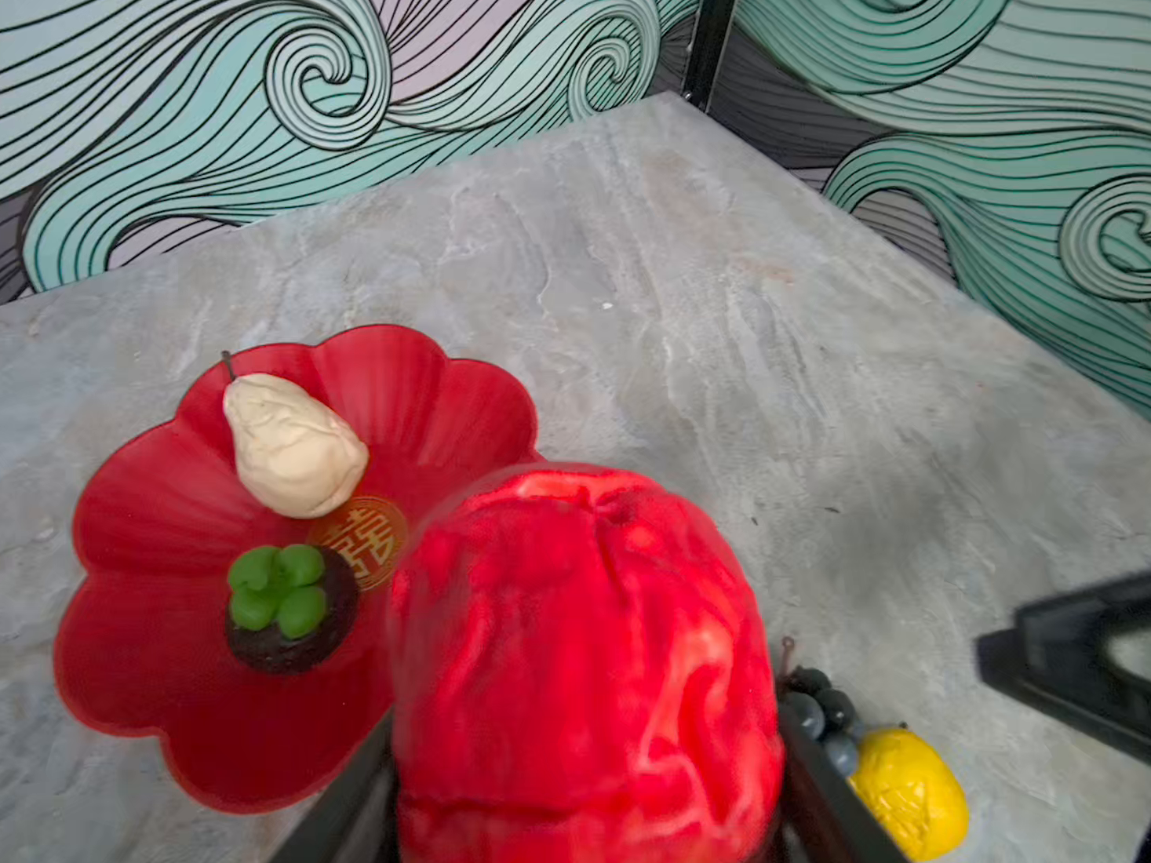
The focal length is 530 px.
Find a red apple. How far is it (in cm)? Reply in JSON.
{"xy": [589, 743], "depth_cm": 6.0}
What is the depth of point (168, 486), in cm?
30.2
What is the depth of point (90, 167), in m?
0.411
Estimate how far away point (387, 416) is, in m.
0.365
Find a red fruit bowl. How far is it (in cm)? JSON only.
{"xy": [260, 737], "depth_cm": 24.4}
